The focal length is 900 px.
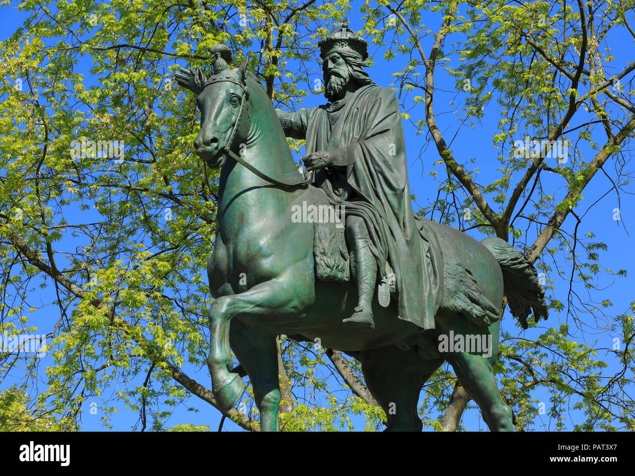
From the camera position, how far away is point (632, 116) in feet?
51.4

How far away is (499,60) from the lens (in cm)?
1576

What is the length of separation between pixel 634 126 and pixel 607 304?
312 centimetres

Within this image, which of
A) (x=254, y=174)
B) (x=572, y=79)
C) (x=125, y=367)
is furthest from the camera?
(x=572, y=79)

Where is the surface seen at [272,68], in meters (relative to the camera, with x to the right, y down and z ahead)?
(-0.75, -2.82, 14.88)

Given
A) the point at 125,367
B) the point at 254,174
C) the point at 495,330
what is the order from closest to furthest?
1. the point at 254,174
2. the point at 495,330
3. the point at 125,367

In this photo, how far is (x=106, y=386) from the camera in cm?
1292

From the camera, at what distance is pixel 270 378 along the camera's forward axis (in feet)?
21.6

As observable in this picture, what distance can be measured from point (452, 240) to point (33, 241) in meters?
9.46

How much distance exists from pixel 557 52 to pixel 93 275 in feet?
28.7

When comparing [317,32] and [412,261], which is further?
[317,32]

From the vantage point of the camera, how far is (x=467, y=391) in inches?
299

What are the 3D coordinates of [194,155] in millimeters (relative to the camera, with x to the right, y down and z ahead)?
(-1917, -1289, 14017)

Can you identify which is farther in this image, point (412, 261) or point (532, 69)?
point (532, 69)

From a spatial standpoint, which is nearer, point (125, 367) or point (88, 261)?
point (125, 367)

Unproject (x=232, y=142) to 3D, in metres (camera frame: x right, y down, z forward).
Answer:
(-0.61, -0.69, 6.48)

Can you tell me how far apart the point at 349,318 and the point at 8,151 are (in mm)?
10480

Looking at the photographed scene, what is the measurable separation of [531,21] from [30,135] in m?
8.72

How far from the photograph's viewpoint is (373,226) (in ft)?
22.1

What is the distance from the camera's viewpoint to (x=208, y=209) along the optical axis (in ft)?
48.3

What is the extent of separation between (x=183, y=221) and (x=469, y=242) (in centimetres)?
783

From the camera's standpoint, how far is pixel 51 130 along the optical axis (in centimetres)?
1534

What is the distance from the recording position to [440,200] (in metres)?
16.4
